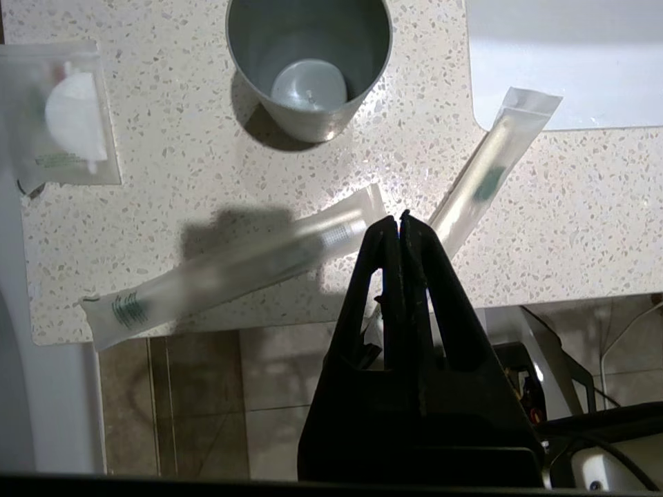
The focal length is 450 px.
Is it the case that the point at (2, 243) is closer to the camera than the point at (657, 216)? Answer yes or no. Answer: no
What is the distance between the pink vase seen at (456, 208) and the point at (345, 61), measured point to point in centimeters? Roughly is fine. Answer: not in view
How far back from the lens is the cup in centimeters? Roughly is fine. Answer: 32 cm
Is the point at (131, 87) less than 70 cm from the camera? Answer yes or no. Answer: yes
